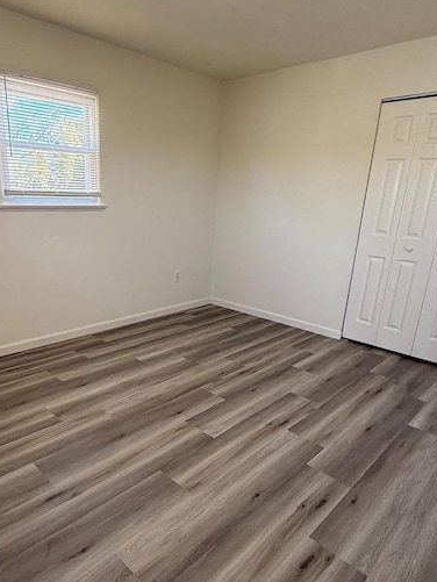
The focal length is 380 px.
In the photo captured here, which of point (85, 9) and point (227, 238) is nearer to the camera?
point (85, 9)

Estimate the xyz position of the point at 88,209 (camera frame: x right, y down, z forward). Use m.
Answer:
(-1.19, -0.72, 3.39)

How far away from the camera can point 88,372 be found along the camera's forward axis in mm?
2821

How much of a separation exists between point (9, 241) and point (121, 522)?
2.32m

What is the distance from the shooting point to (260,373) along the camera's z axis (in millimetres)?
3054

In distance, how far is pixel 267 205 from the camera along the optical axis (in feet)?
14.4

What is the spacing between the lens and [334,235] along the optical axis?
3.97m

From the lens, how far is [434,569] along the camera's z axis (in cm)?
151

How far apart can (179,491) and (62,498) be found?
0.54 meters

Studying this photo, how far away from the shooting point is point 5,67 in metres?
2.70

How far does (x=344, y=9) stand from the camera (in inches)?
111

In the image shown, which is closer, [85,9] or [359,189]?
[85,9]

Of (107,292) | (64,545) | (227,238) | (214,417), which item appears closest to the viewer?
(64,545)

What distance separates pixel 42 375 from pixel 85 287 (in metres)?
1.06

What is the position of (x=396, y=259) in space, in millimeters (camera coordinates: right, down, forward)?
(1534, -247, 3644)

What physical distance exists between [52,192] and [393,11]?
2.69 meters

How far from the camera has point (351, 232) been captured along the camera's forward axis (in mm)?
3861

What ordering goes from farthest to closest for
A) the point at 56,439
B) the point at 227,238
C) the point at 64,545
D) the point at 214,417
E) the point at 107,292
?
1. the point at 227,238
2. the point at 107,292
3. the point at 214,417
4. the point at 56,439
5. the point at 64,545

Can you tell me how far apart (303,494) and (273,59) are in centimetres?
367

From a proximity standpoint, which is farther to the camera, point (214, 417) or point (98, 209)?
point (98, 209)

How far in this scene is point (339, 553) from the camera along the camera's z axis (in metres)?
1.51

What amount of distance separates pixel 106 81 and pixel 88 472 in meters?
3.16

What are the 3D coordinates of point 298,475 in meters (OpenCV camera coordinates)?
(0.39, 0.94, 1.91)
